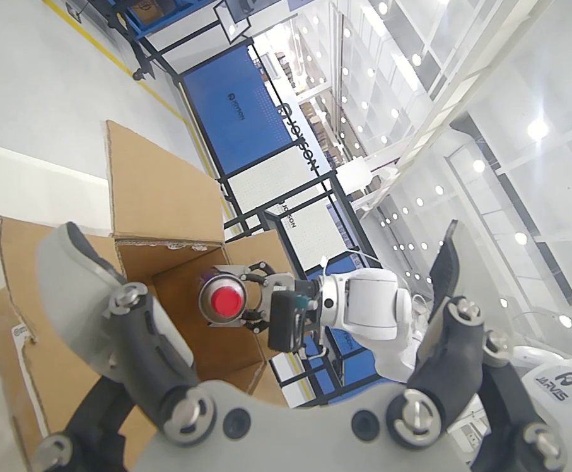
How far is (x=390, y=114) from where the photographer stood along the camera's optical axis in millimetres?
5840

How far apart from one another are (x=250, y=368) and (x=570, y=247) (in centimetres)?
629.8

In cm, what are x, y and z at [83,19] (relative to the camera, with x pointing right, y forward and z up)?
(-142.1, 197.0, 149.9)

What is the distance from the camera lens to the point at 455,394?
0.222ft

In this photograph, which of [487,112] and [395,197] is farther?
[395,197]

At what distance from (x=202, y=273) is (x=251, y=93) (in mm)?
3328

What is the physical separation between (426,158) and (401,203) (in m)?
1.16

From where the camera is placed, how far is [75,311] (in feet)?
0.28

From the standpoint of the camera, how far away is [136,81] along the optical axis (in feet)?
8.06

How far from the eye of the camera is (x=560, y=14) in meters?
3.46

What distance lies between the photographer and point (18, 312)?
0.16m

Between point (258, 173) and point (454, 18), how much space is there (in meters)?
4.00

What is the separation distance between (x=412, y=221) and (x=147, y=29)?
5714 millimetres

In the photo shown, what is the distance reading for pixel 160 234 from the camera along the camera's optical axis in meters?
0.35

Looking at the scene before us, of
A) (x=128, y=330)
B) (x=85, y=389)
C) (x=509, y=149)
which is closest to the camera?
(x=128, y=330)

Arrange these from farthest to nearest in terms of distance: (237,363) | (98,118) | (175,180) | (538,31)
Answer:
(538,31) > (98,118) > (237,363) > (175,180)

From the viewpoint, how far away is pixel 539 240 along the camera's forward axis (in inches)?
201.93

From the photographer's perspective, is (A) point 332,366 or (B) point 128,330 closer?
(B) point 128,330

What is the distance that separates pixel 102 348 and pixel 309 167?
342.2 cm

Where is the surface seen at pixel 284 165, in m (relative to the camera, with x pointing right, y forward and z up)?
(-0.022, 3.397, 0.798)

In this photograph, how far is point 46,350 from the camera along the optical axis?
0.16 meters

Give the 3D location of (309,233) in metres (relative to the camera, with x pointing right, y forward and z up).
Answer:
(0.252, 3.264, 0.025)

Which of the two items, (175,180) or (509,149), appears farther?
(509,149)
